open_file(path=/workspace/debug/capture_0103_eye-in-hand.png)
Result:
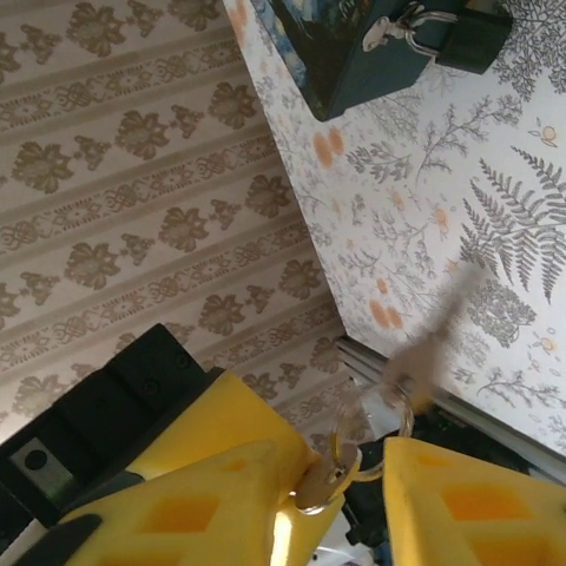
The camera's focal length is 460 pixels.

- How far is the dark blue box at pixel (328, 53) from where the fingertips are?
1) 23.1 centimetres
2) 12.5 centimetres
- 1
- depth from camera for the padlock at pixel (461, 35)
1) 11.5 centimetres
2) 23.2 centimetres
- 2
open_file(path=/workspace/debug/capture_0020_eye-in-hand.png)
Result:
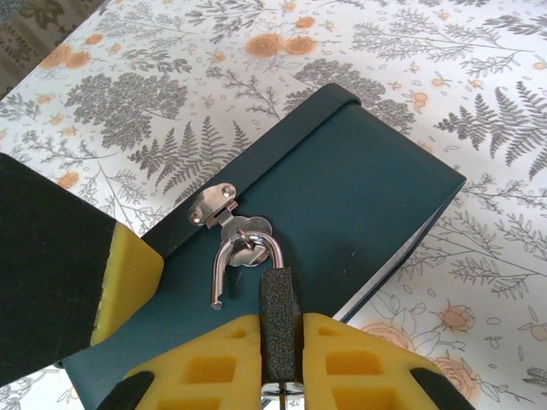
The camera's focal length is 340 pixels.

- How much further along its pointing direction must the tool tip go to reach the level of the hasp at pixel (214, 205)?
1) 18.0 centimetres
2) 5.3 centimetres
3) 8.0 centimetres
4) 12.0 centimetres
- 2
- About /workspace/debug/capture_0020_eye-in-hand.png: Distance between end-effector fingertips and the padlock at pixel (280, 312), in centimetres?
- 1.4 centimetres
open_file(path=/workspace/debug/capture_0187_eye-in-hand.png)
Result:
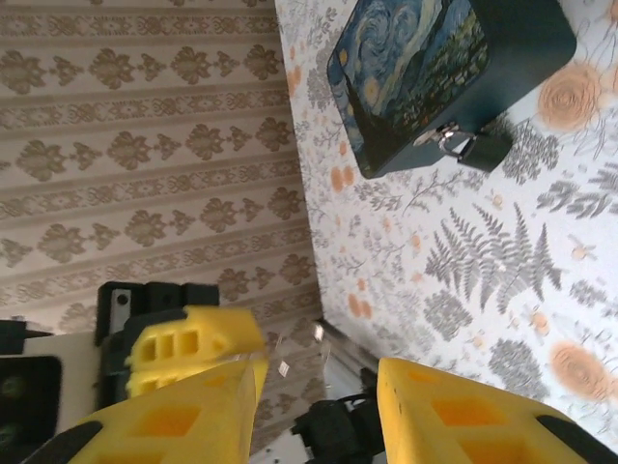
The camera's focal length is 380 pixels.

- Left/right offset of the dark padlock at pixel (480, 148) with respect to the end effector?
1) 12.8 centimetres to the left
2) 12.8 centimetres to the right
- 2
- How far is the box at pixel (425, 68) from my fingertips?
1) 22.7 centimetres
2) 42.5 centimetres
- 1
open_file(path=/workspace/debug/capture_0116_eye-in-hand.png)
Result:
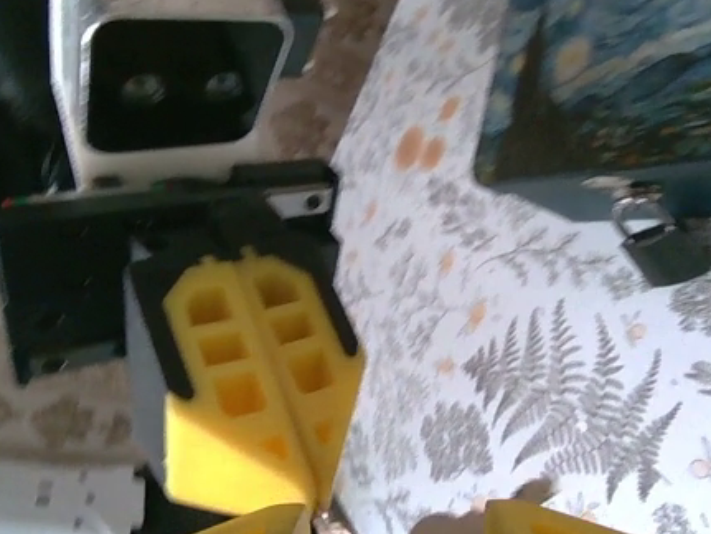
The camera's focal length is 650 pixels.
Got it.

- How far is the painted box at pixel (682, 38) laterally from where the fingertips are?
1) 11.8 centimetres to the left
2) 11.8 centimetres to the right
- 2
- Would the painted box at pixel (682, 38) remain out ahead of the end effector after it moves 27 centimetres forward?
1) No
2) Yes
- 1
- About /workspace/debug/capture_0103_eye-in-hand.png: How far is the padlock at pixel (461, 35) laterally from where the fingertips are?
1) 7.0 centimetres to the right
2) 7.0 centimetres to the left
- 1
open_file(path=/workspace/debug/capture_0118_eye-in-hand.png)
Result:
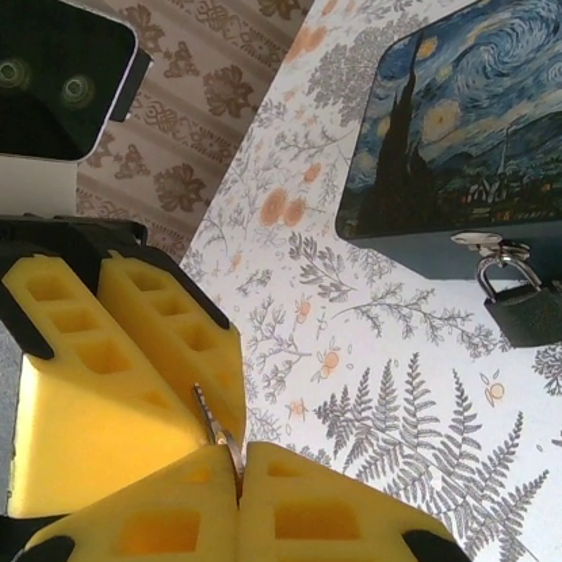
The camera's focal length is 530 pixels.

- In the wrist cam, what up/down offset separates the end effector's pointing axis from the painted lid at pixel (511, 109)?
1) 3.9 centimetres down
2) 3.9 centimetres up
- 2
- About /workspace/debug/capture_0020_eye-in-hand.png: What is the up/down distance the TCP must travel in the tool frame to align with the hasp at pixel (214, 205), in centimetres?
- 1.4 centimetres up
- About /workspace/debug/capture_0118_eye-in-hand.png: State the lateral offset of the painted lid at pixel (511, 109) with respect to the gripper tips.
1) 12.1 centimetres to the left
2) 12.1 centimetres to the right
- 2
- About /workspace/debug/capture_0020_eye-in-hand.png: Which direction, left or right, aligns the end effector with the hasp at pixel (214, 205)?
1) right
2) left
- 2
